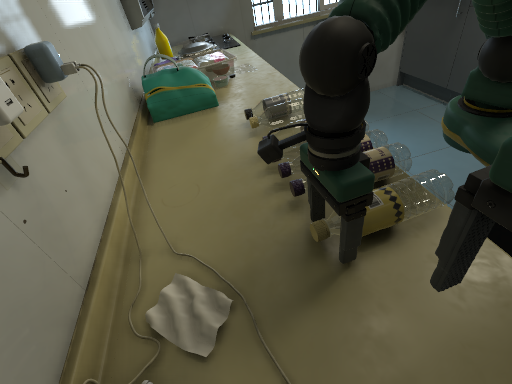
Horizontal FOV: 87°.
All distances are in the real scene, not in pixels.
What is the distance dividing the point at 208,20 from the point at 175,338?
2.367 metres

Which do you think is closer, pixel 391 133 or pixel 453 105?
pixel 453 105

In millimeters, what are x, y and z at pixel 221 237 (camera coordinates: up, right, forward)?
(-83, -63, 488)

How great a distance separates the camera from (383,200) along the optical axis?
0.407 meters

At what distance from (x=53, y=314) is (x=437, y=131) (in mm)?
2480

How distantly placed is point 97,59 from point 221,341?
0.752 m

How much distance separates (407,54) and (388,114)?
2.306 ft

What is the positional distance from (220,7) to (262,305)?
93.04 inches

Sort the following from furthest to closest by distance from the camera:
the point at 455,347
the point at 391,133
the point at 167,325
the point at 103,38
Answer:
the point at 391,133 > the point at 103,38 > the point at 167,325 > the point at 455,347

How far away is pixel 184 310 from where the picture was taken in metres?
0.387

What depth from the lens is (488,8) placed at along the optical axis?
1.406ft

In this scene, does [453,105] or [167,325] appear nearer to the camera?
[167,325]

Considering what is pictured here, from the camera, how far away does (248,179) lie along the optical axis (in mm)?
611

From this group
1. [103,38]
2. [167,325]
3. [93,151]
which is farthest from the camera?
[103,38]

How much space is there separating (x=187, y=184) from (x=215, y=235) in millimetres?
193

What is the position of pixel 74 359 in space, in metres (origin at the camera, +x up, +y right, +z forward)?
(-0.198, -0.214, 0.317)

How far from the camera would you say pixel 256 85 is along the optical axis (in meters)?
1.098

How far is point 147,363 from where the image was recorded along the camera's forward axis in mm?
343

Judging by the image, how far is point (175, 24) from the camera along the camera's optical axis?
6.856ft

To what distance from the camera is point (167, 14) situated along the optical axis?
2041mm

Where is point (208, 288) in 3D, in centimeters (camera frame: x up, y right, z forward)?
(-14.7, -7.2, 40.8)

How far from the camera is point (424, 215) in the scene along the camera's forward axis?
45.0 centimetres

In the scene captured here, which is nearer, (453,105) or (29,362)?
(29,362)
